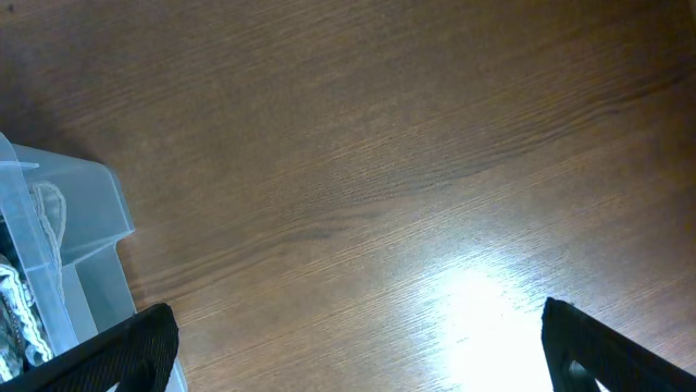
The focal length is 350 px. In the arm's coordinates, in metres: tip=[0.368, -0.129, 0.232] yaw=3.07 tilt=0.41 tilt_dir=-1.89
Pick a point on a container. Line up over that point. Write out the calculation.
Container: pixel (98, 306)
Where the gripper would land: (319, 223)
Offset right in the image ≈ -0.196 m
Offset up in the image ≈ -0.073 m
Image right, in the arm's axes = (cos(yaw), sin(yaw)) = (cos(3.07), sin(3.07)) = (-0.997, 0.072)
Image up, in the arm's axes = (-sin(yaw), cos(yaw)) = (-0.072, -0.997)
Move = offset right × image right + offset up × image up = -0.196 × (-0.997, 0.072) + (-0.073) × (-0.072, -0.997) = (0.201, 0.059) m
Goal = tip + move = (0.368, -0.129) + (0.201, 0.059) = (0.569, -0.070) m
Distance to move = √(0.201² + 0.059²) = 0.209 m
Lined up to begin with (within 0.02 m)? 0.209 ≥ 0.02, so no
